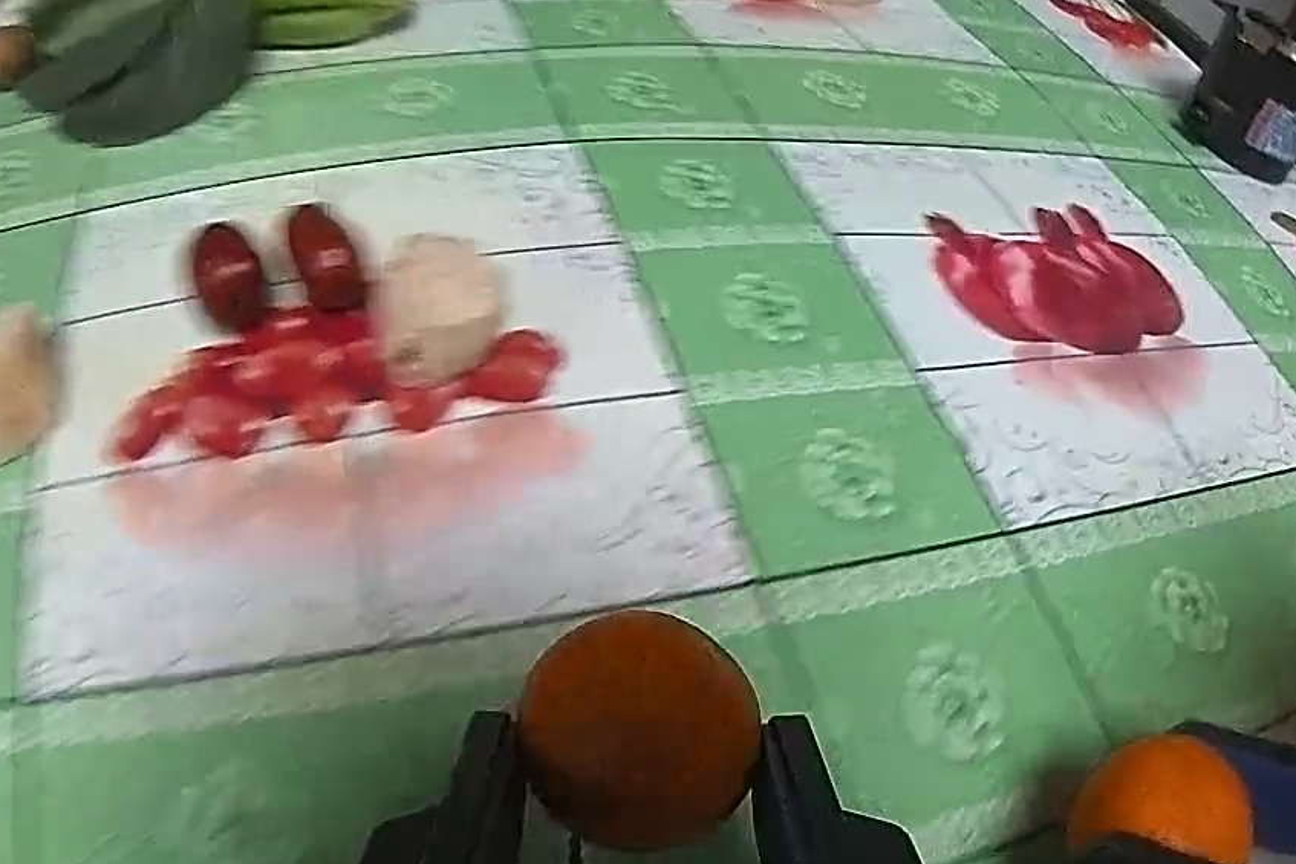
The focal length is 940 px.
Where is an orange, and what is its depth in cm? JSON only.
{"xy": [1168, 789], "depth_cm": 11.8}
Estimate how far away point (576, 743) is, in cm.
10.7
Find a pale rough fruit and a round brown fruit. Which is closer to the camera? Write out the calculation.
Pale rough fruit: pixel (436, 298), depth ~ 17.6 cm
Round brown fruit: pixel (641, 727), depth ~ 10.7 cm
Depths: 10.7 < 17.6
Closer: round brown fruit
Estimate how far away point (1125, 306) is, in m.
0.241
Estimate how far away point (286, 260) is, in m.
0.205
